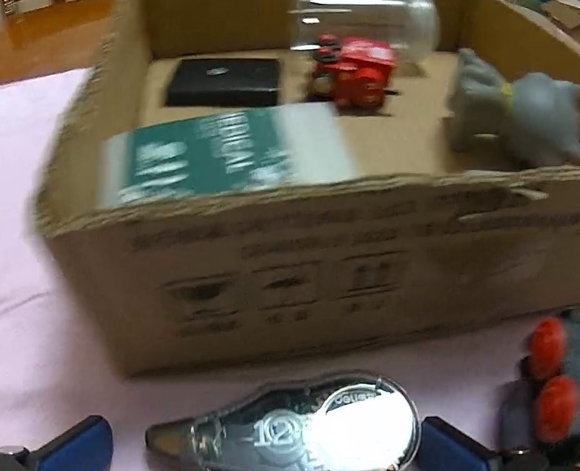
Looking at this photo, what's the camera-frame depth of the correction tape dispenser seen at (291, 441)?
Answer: approximately 12.5 cm
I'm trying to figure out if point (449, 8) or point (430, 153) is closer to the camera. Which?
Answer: point (430, 153)
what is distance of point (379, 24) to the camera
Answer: approximately 28.6 cm
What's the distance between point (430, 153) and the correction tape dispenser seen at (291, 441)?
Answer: approximately 16.1 cm
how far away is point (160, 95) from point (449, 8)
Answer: approximately 22.7 cm
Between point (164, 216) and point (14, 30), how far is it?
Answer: approximately 49.4 cm
